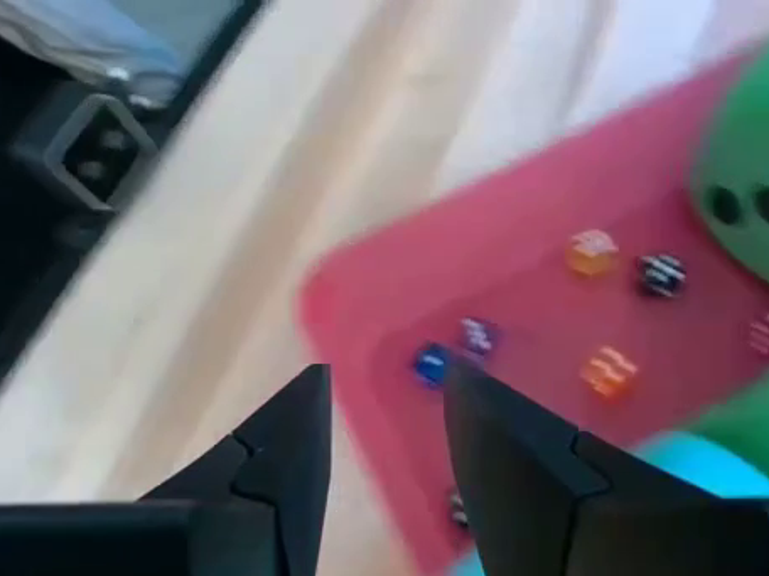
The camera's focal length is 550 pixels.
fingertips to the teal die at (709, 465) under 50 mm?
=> nope
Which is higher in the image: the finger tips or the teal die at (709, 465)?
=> the finger tips
